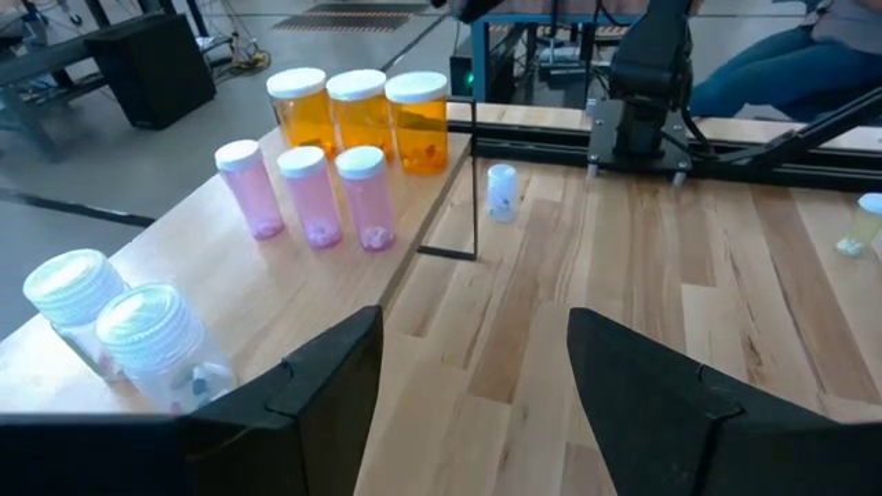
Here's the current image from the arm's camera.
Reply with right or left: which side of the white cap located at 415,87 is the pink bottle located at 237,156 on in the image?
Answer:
Left
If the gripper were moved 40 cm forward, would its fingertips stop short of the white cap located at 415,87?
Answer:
No
